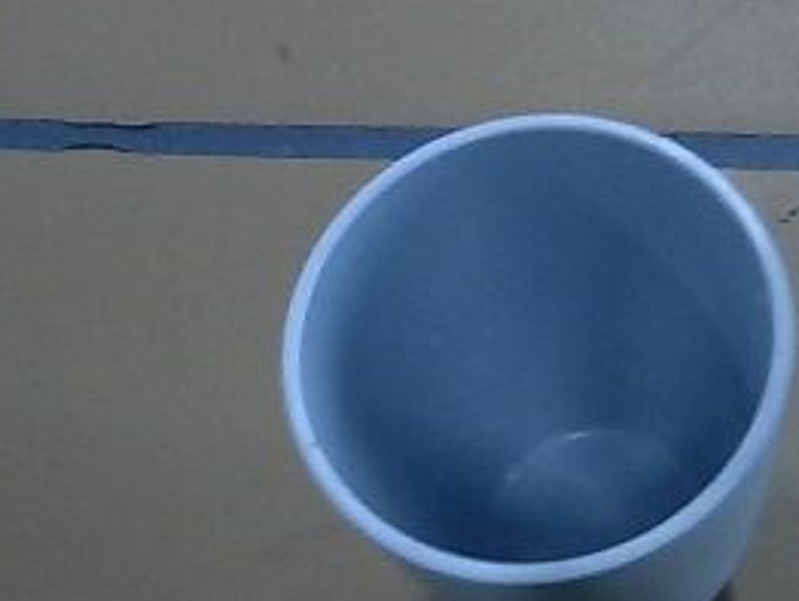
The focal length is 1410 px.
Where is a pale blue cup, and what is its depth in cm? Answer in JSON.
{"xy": [538, 327], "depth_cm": 28.3}
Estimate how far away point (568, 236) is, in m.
0.26
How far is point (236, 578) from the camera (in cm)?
31.9
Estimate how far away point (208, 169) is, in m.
0.37
